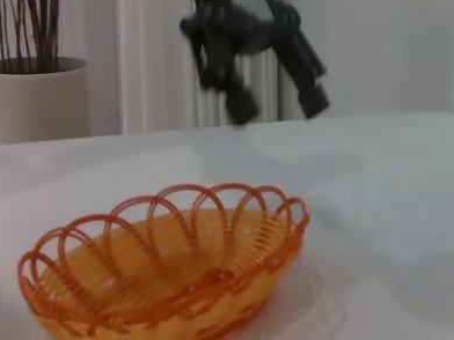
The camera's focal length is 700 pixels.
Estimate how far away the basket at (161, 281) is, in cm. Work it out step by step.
Physical size ≈ 16.2 cm
Opposite edges: (37, 321), (309, 217)
Size in the image = √((309 - 37)² + (321 - 217)²) = 291 px
Distance = focal length · physical size / size in the image = 700 · 16.2 / 291 = 39.0 cm
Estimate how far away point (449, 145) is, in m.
0.70
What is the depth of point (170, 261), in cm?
42.4
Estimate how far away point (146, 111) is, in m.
1.81
